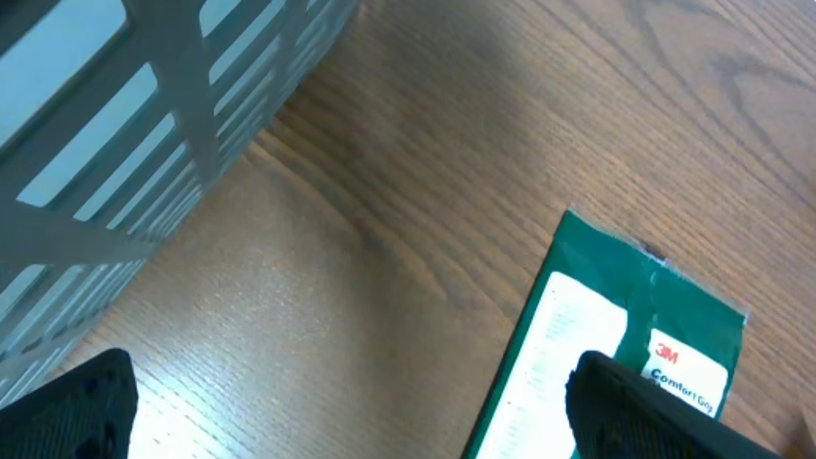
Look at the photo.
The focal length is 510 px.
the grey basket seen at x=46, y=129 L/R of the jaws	left
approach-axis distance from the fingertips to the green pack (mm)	174
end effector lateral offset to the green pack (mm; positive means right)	161
